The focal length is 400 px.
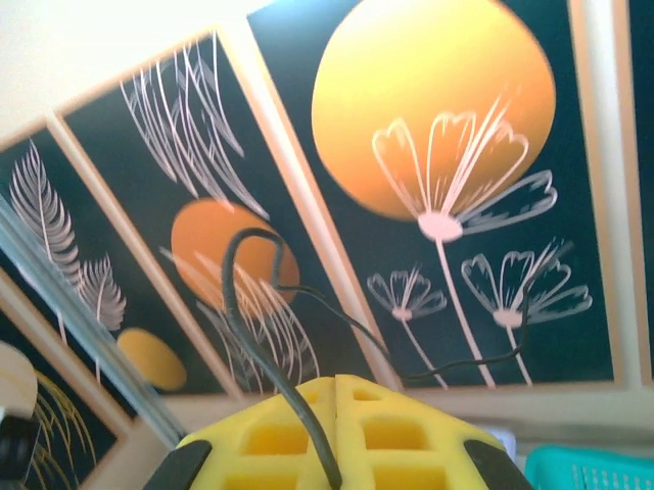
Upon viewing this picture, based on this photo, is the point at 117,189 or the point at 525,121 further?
the point at 117,189

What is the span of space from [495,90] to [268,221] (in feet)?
1.11

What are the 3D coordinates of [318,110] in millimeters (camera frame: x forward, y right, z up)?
(485, -10, 167)

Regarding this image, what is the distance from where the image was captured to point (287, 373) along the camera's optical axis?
76.8 centimetres

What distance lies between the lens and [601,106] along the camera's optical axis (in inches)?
15.65

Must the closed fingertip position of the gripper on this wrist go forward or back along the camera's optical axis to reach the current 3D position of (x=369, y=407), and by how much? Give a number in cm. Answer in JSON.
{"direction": "back", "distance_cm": 1.9}

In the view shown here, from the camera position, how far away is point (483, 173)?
0.47 meters

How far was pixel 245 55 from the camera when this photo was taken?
1.558 feet

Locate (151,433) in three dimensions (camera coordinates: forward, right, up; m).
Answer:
(0.963, -0.421, -0.443)

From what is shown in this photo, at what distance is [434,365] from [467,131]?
0.38 metres

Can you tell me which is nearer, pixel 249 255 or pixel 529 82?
pixel 529 82

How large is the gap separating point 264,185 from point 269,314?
0.800 feet

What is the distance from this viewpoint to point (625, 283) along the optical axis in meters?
0.48

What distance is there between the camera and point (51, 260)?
0.80m

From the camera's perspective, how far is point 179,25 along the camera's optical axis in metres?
0.48

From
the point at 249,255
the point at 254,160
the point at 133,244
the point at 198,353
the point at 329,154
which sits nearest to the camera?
the point at 329,154

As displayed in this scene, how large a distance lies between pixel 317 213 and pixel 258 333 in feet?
0.94

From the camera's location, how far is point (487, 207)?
486 millimetres

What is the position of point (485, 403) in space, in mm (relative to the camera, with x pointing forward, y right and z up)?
(657, 261, -253)

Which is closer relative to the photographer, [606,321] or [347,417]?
[347,417]

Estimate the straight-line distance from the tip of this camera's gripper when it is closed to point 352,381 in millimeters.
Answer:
10

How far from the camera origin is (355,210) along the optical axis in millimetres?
541

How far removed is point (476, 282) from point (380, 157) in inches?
8.45

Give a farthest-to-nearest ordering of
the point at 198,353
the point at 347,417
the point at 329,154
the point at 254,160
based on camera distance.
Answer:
the point at 198,353 > the point at 254,160 > the point at 329,154 > the point at 347,417

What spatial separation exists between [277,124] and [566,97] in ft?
1.05

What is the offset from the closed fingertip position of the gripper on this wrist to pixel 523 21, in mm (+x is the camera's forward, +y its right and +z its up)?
(287, 186, 251)

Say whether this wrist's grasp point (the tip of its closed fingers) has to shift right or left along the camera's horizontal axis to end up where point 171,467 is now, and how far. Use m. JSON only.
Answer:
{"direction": "left", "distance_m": 0.024}
